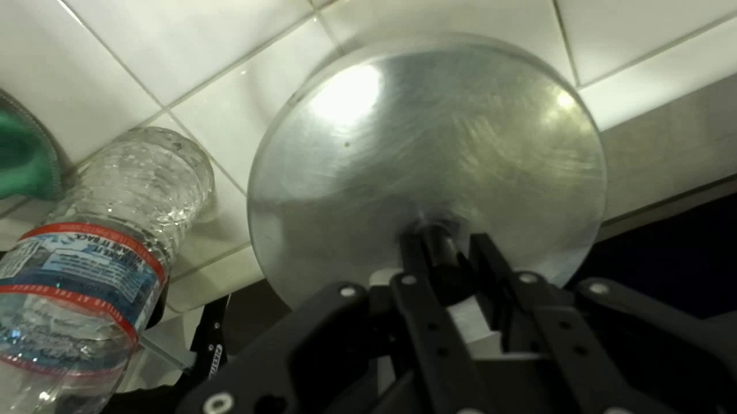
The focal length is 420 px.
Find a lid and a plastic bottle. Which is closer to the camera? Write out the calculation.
Lid: pixel (426, 144), depth ≈ 15.6 cm
Plastic bottle: pixel (86, 276), depth ≈ 17.8 cm
Comparison: 15.6 < 17.8
Closer to the camera: lid
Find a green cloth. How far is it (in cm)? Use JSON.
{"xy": [23, 156], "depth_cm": 26.7}
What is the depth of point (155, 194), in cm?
24.3
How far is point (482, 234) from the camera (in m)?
0.163
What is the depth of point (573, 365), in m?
0.084
